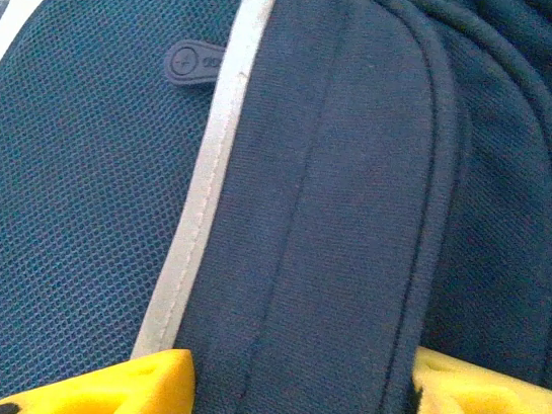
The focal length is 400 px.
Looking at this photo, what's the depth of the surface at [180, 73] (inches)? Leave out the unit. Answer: 4.3
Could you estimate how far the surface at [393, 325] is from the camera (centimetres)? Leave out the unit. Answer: 7.5
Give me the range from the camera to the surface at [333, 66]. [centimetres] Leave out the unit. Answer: 9.8
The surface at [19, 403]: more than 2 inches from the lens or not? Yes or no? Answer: Yes.
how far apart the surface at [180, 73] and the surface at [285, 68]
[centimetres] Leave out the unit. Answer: 3.0
